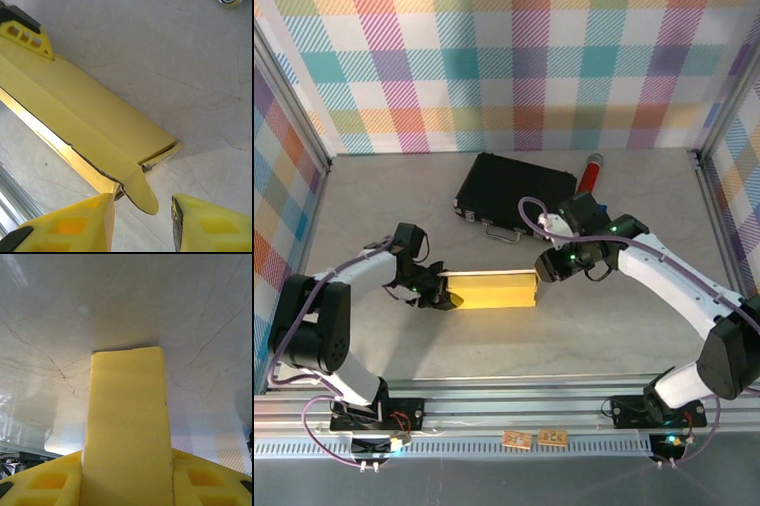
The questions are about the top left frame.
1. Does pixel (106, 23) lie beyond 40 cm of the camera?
no
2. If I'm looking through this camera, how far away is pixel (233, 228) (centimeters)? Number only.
6.3
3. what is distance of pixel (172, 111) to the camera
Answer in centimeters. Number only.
24.3
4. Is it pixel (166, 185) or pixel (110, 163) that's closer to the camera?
pixel (110, 163)
